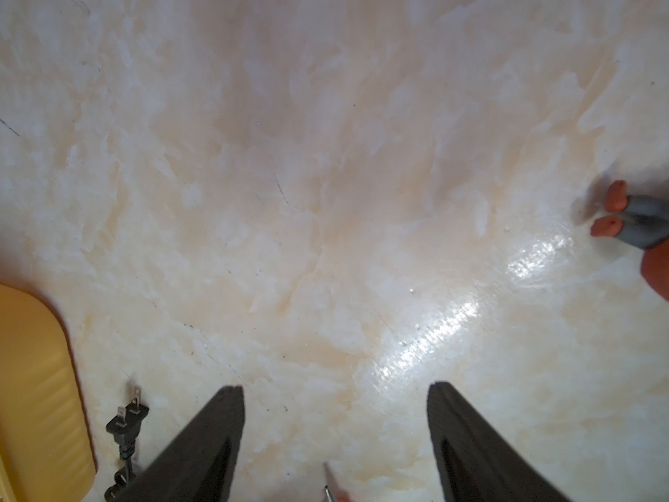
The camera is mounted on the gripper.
**Question:** How much distance separates the camera from the point at (258, 203)?
**Answer:** 7 inches

**Question:** Please report the distance between the lens and the point at (550, 258).
**Answer:** 6 inches

**Question:** I'd like to know which is nearer the camera: the point at (169, 445) or the point at (384, 280).
**Answer:** The point at (169, 445)

**Question:** what is distance between the point at (258, 203) and the point at (550, 258)
**Answer:** 6 inches

**Question:** Quick one: the point at (307, 443) nearer the lens than the point at (155, 443)?
**Answer:** Yes

